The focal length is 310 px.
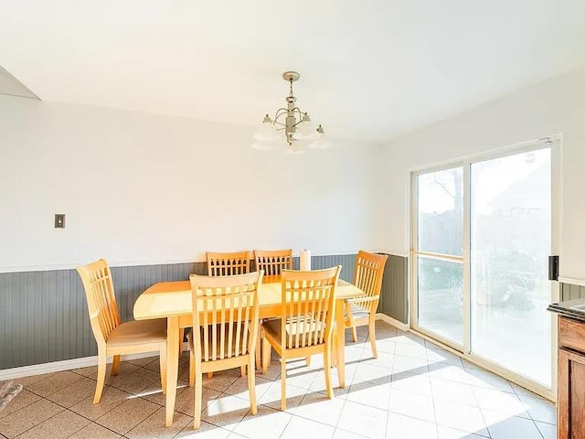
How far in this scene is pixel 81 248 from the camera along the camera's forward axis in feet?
9.36

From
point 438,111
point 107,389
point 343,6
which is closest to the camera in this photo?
point 343,6

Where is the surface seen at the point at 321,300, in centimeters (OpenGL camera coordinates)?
(21, -58, -224)

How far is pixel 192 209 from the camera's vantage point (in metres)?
3.22

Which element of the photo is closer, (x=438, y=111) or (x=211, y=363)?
(x=211, y=363)

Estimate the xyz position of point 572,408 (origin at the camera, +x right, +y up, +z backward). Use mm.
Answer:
(1413, -952, -1564)

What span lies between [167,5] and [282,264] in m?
2.52

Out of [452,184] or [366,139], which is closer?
[452,184]

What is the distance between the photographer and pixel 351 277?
3943 millimetres

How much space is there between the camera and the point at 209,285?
1.93 m

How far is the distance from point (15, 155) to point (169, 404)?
7.98ft

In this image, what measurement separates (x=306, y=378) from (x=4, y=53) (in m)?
3.12

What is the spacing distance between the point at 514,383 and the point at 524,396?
7.7 inches

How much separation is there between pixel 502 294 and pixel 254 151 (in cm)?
279

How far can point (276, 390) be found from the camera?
2414 millimetres

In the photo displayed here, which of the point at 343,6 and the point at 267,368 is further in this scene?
the point at 267,368

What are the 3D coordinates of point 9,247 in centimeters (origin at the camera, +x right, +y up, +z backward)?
(-240, -24, -263)

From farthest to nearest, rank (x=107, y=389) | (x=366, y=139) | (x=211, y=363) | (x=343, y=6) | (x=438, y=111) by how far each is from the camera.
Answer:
(x=366, y=139) > (x=438, y=111) > (x=107, y=389) > (x=211, y=363) > (x=343, y=6)

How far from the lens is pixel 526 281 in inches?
99.8

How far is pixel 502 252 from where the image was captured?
8.94 ft

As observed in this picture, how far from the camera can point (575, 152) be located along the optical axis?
2.14m

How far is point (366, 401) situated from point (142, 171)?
281 cm

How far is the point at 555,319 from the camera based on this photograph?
229cm
